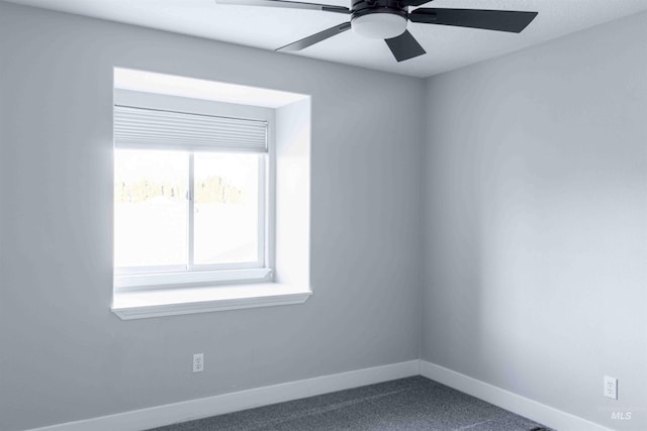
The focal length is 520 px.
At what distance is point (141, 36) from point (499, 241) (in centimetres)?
259

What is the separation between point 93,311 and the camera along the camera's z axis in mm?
2881

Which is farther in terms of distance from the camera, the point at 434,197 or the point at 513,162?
the point at 434,197

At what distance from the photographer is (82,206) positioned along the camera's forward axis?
2848 mm

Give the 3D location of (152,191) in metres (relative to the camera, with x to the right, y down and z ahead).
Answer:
(-1.20, -0.17, 3.64)

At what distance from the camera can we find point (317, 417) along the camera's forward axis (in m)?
3.24

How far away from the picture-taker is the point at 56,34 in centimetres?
276

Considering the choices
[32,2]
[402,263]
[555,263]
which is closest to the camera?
[32,2]

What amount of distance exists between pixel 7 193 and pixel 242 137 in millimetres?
1670

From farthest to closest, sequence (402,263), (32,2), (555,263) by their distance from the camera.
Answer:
1. (402,263)
2. (555,263)
3. (32,2)

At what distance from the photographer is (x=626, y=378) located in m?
2.78

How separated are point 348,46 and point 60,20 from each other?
1654 mm

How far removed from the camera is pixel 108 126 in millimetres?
2912

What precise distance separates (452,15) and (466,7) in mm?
817

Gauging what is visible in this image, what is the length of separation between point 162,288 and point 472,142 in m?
2.40

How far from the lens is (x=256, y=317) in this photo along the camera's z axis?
3404 millimetres

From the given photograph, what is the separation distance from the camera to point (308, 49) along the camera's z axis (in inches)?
133

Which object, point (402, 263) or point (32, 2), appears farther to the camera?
point (402, 263)

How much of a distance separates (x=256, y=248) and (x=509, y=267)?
6.09 ft

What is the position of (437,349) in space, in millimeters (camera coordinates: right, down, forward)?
(875, 1034, 3990)

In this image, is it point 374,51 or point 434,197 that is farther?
point 434,197

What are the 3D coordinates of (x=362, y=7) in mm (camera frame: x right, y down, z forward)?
(136, -728, 1814)

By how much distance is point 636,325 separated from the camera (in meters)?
2.73
